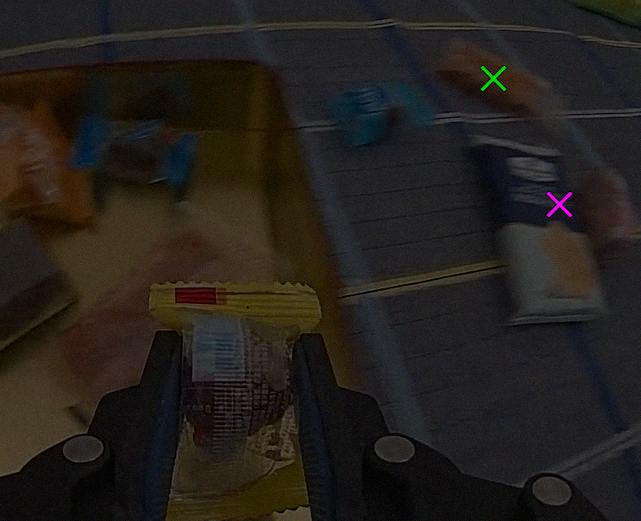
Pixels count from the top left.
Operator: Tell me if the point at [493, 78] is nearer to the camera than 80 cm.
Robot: yes
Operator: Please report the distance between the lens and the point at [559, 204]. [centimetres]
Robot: 28.1 cm
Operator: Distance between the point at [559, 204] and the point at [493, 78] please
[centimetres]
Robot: 11.1 cm
